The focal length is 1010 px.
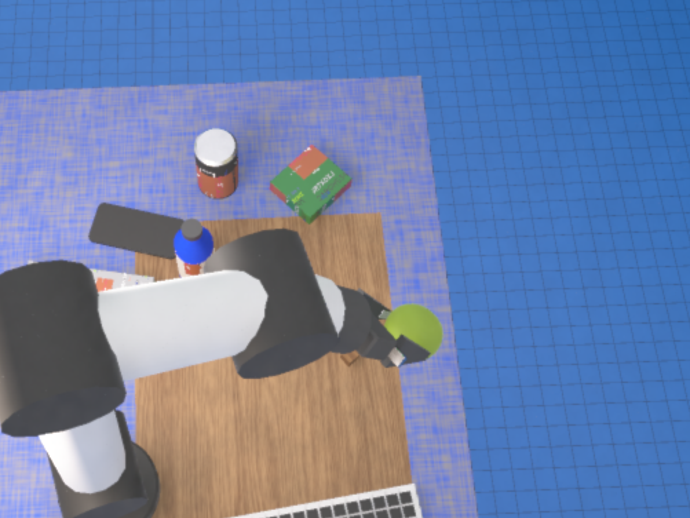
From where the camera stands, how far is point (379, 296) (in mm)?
1570

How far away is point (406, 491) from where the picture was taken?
1.444m

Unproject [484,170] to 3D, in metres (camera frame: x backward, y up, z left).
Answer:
(-2.696, 0.234, -0.363)

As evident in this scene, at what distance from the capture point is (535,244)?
262.3cm

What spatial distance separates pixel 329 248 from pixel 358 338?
51.3 centimetres

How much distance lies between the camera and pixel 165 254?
1559 millimetres

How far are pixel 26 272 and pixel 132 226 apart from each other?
75.5 cm

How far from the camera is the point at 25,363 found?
0.795 m

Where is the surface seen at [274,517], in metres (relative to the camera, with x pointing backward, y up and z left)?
(-1.410, -0.358, 0.098)

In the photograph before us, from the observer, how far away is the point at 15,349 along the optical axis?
0.802 meters

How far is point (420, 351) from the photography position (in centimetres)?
117.4

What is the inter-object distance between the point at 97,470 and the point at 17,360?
355mm

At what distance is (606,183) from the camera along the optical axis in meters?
2.709

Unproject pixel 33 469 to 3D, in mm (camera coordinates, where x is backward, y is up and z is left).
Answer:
(-1422, -302, 446)

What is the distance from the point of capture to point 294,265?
3.281ft
